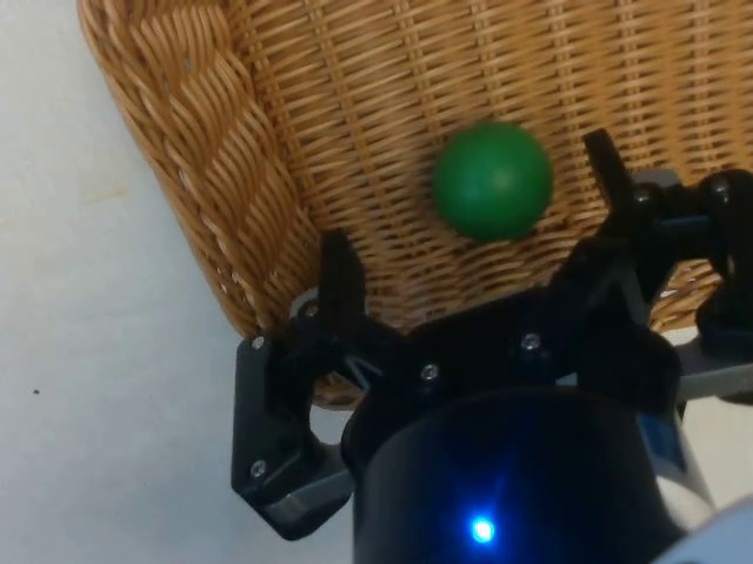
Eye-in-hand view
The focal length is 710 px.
So how far away from us is the green ball in this picture? In centimetres, please. Return JSON. -> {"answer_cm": 25.0}
need width of the green ball
In centimetres, please. Return JSON. -> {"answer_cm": 4.3}
